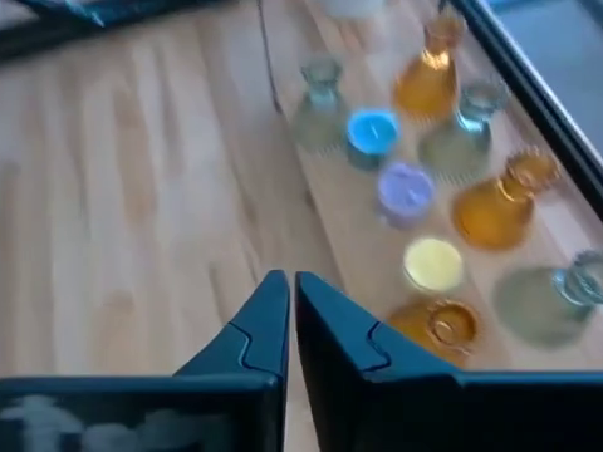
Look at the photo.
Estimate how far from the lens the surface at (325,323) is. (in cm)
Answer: Somewhere near 7.8 cm.
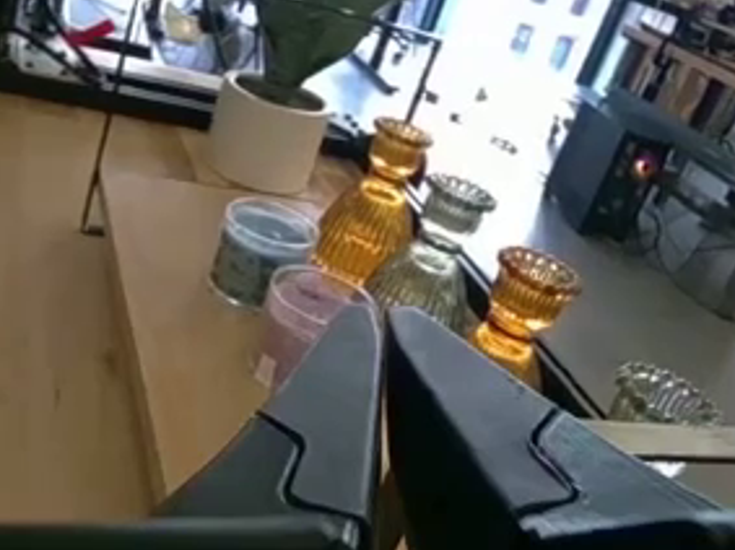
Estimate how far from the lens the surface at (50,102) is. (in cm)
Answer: Somewhere near 71.7 cm.
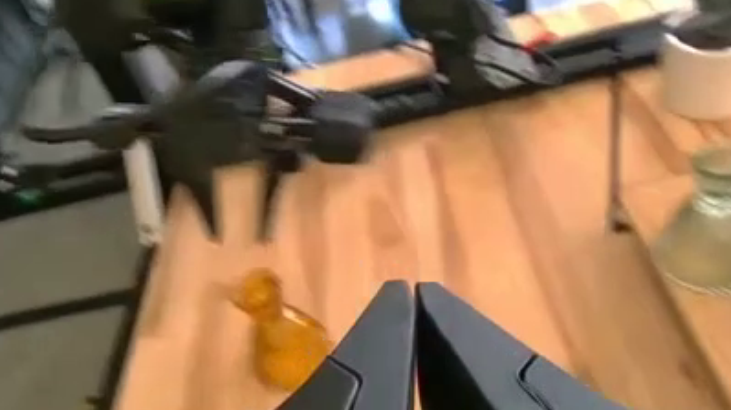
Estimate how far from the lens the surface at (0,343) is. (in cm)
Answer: Somewhere near 186.6 cm.
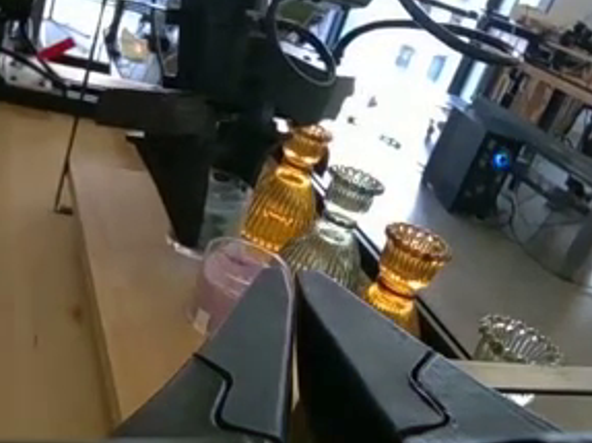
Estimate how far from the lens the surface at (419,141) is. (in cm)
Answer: Somewhere near 425.9 cm.
